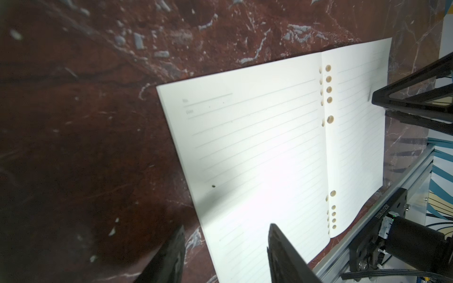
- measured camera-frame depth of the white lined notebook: 6.0 inches.
